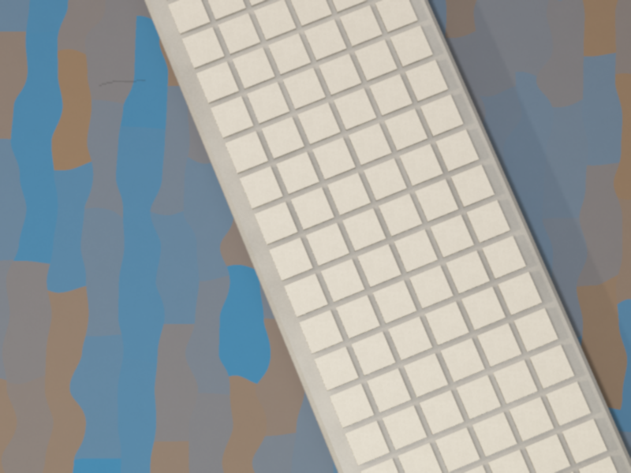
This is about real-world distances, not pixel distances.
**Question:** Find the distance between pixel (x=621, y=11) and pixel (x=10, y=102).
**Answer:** 31.0 centimeters

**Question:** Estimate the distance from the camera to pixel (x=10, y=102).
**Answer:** 84.3 centimeters

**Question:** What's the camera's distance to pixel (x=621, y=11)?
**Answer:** 85.4 centimeters

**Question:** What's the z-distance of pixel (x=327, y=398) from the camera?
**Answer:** 80.3 centimeters

